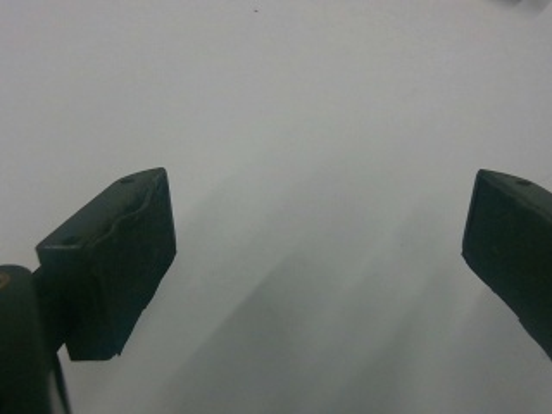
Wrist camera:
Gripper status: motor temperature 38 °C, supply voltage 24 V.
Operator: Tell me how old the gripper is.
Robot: I can't tell the gripper's age from a photo.
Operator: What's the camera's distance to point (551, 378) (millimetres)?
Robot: 105 mm
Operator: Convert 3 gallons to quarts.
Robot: 3 gallons is 12 quarts.
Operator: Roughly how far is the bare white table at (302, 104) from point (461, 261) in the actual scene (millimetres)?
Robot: 96 mm
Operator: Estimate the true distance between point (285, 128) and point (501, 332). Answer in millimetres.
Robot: 113 mm
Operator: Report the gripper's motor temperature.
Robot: 38 °C
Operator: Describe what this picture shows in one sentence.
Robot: Two dark gripper fingers reach in from the left and right over a plain, pale surface with soft shadows on it.
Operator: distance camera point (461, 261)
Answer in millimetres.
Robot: 128 mm
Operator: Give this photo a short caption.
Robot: Open gripper over a pale surface
